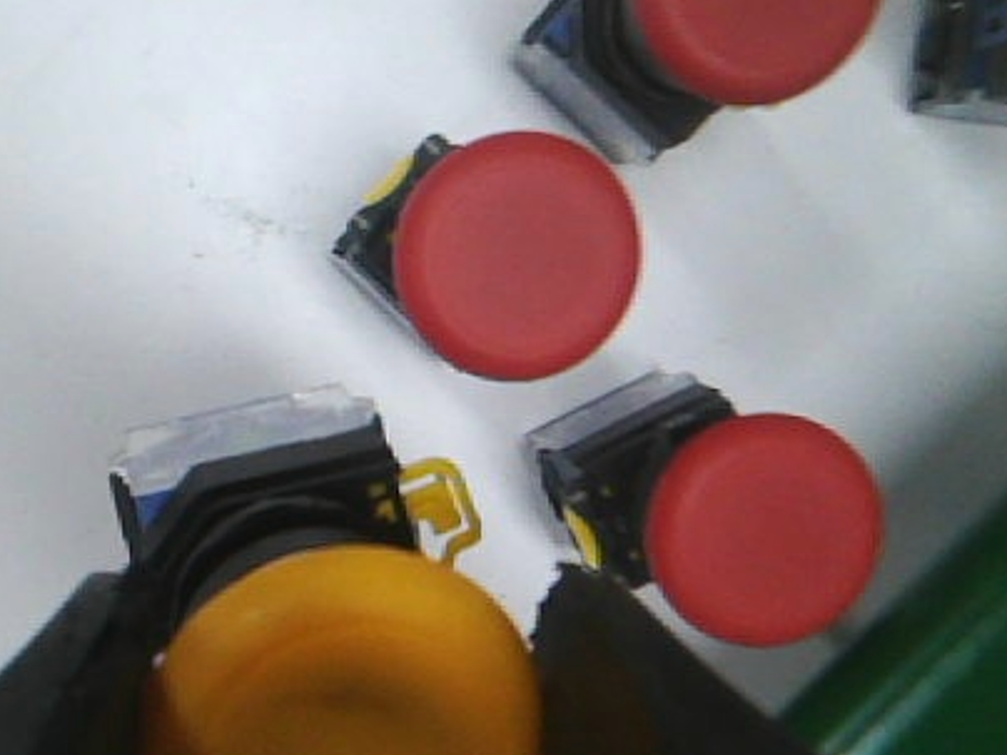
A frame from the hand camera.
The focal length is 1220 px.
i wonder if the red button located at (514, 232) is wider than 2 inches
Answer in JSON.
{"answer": false}
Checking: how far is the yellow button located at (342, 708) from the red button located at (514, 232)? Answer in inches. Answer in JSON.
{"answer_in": 3.7}
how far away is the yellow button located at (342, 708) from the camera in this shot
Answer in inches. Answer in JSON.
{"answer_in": 4.3}
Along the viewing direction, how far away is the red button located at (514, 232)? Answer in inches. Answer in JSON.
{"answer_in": 7.3}
